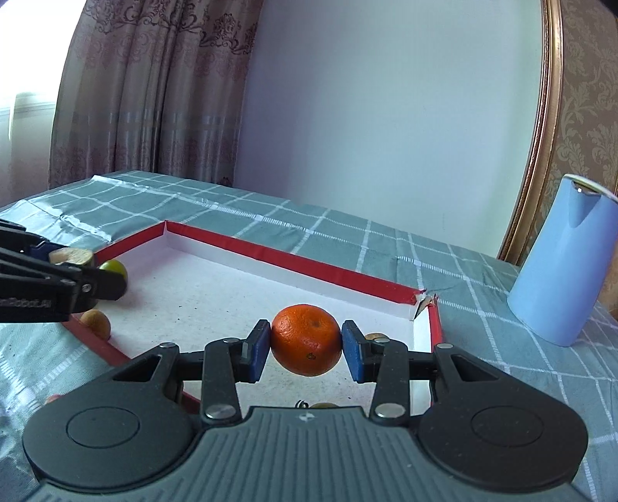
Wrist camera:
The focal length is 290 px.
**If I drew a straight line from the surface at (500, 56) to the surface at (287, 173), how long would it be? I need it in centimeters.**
103.1

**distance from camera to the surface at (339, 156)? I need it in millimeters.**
1106

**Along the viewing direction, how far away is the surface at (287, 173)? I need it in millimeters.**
1244

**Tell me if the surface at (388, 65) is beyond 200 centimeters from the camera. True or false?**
False.

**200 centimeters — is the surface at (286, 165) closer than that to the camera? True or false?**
True.

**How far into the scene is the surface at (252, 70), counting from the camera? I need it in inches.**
45.6

